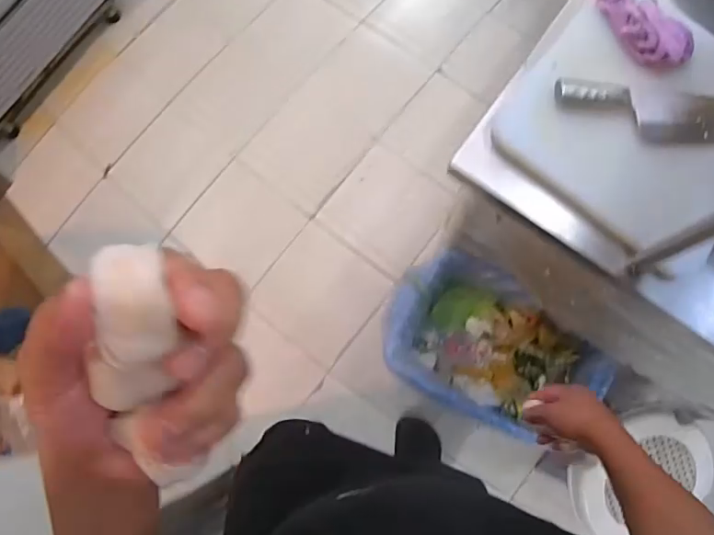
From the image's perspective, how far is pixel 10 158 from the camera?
1.556 metres

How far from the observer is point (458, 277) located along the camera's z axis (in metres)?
1.132

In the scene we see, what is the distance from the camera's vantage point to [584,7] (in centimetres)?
71.9

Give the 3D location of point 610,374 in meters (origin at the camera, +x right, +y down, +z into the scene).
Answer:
(0.493, 0.229, 1.035)

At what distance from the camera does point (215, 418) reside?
0.792 feet

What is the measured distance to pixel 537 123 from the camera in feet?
2.243

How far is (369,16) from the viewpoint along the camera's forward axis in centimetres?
168.3

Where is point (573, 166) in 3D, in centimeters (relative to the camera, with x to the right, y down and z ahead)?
(27.3, -12.3, 66.9)

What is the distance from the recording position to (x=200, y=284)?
0.211m

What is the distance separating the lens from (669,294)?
0.681 meters

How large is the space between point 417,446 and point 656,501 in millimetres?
918

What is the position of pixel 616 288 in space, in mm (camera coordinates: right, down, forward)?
(359, 39, 734)

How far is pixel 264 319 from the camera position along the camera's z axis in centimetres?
147.5
